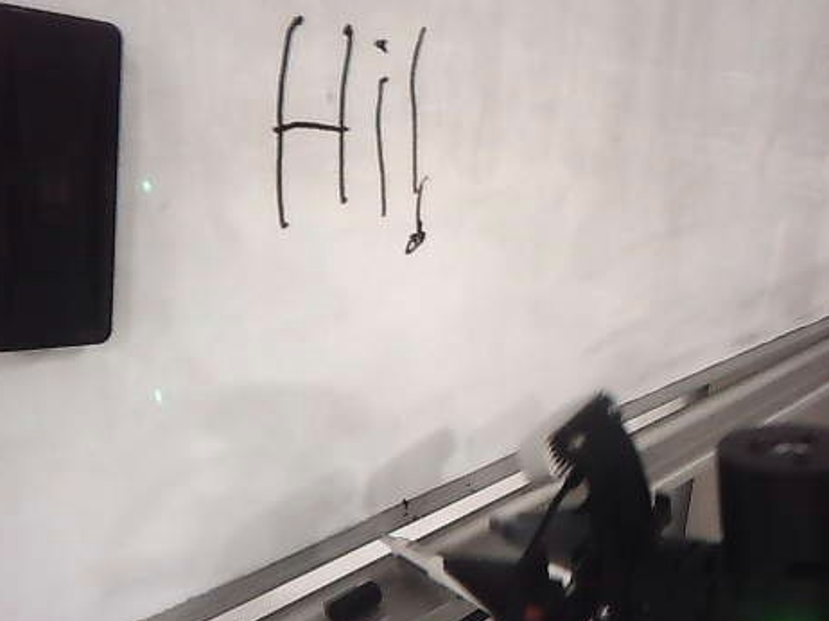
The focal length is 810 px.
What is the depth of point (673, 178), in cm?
64.2
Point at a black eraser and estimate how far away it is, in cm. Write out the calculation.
Position in the image: (42, 176)
Opposite edges: (40, 9), (40, 349)
Span in the image = 349 - 9 = 340 px
Actual span ≈ 12.5 cm
Distance from the camera = focal length * actual span / span in the image = 810 * 12.5 / 340 = 29.8 cm
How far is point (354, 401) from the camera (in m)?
0.484
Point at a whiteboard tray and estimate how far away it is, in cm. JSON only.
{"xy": [750, 399], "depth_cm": 81.2}
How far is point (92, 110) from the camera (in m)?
0.307
